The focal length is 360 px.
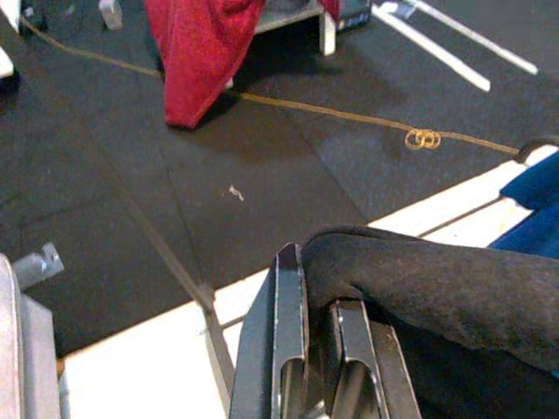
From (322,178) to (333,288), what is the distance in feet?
3.310

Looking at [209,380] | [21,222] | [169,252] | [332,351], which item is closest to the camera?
[332,351]

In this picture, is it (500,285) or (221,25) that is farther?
(221,25)

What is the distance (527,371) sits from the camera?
0.254 feet

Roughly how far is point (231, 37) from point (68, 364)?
0.963 m

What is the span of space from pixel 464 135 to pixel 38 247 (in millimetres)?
1309

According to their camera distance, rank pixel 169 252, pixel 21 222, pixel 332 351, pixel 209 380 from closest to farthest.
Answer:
1. pixel 332 351
2. pixel 169 252
3. pixel 209 380
4. pixel 21 222

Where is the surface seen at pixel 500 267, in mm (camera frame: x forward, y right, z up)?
(73, 45, -12)

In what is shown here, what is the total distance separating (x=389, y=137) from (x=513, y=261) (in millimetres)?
1152

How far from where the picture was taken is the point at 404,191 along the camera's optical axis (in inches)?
39.96

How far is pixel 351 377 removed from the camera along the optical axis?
0.214 feet

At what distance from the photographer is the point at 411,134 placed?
45.76 inches

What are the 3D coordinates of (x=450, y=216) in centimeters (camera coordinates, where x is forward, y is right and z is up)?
(95.3, 44.6, -2.1)

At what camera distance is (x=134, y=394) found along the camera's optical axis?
0.751m

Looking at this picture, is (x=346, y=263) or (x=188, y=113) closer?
(x=346, y=263)

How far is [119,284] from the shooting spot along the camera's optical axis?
89.6 centimetres

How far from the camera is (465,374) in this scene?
3.25 inches

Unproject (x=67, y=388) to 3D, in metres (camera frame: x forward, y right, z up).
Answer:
(0.766, -0.466, -0.389)

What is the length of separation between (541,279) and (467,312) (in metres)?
0.017

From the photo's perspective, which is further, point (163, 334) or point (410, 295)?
point (163, 334)

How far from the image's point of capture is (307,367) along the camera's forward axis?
6.4cm

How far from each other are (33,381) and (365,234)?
0.707 metres

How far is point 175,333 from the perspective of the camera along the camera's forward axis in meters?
0.821
